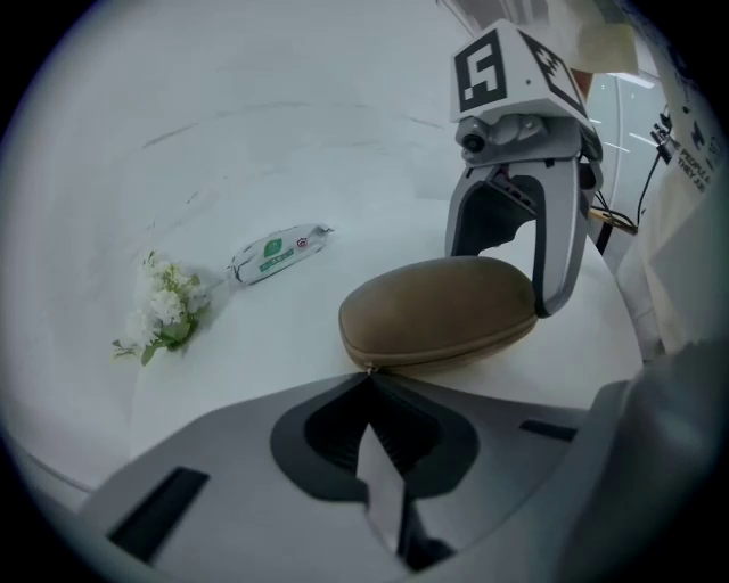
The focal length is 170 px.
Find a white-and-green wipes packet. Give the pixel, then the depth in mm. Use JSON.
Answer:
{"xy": [280, 253], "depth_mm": 262}

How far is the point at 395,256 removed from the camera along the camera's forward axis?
246 millimetres

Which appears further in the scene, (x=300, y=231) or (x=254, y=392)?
(x=300, y=231)

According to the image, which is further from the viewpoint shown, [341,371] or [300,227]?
[300,227]

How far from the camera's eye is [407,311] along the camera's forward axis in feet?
0.378

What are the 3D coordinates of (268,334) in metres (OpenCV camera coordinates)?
(-0.105, 0.045, 0.165)

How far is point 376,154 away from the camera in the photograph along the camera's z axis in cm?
40.1

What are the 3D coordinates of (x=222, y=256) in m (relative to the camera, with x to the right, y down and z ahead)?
(-0.283, -0.068, 0.276)

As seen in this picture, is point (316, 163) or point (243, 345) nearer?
point (243, 345)

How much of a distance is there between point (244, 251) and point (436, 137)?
680mm

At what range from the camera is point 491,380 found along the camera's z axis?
111mm

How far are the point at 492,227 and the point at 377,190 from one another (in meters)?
0.401

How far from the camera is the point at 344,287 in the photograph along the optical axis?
206 mm

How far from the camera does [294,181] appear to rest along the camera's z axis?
12.19 inches

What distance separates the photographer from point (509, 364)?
11.6cm

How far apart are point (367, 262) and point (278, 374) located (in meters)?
0.178

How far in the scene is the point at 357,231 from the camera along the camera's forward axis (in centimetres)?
35.9

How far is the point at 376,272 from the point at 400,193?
42.3cm
